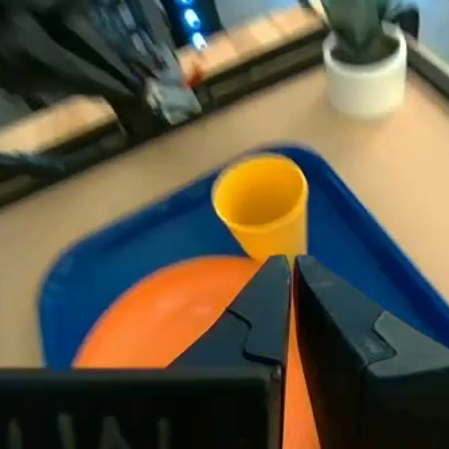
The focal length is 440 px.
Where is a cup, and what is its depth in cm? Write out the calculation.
Location: (261, 186)
Opposite edges: (258, 261), (261, 155)
Size in the image = √((261 − 258)² + (261 − 155)²) = 106 px
Real size ≈ 9.9 cm
Depth = focal length × real size / size in the image = 440 × 9.9 / 106 = 41.1 cm
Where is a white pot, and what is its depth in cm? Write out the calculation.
Location: (364, 86)
Opposite edges: (327, 77), (404, 67)
Size in the image = √((404 − 327)² + (77 − 67)²) = 78 px
Real size ≈ 9.3 cm
Depth = focal length × real size / size in the image = 440 × 9.3 / 78 = 52.5 cm
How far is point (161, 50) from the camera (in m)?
0.707
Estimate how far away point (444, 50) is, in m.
1.932
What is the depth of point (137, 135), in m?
0.616
